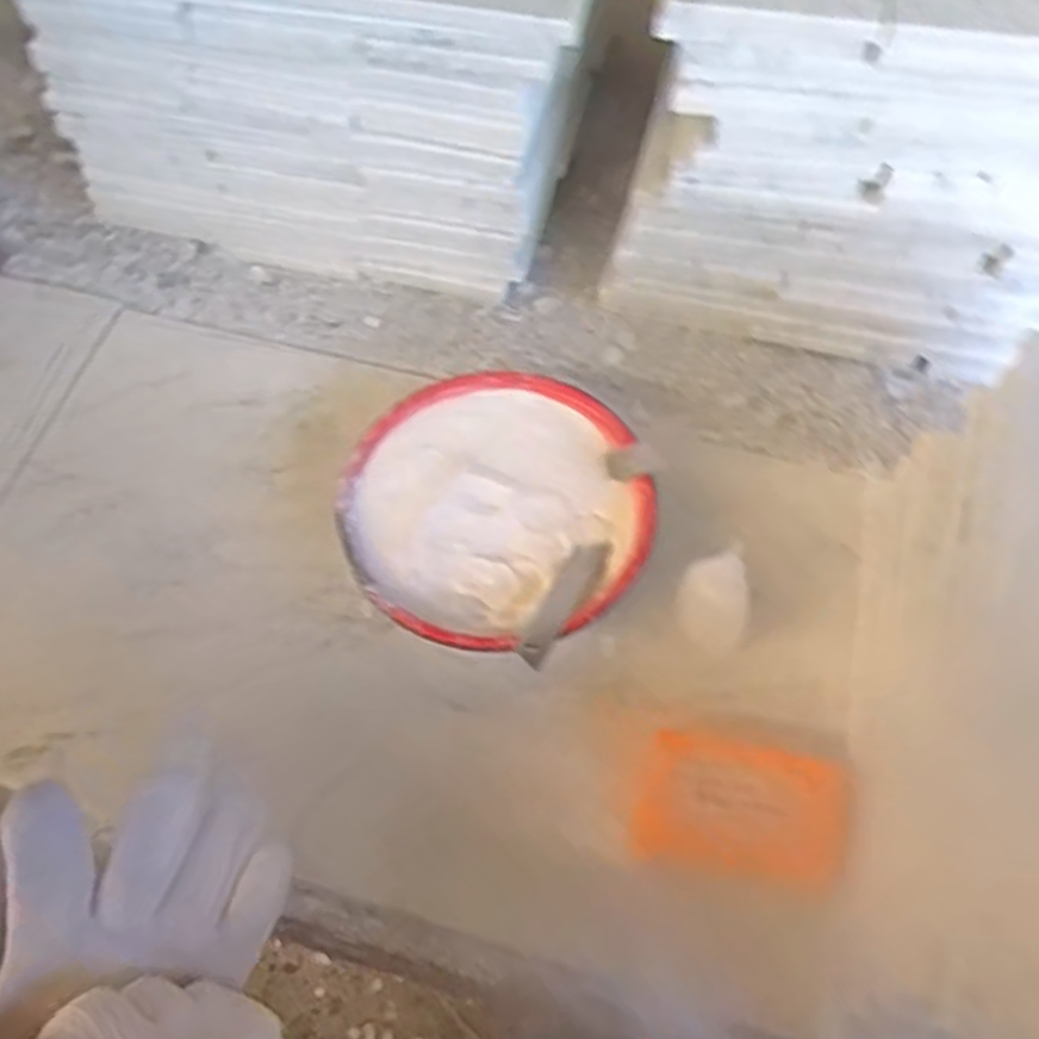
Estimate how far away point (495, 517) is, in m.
0.516
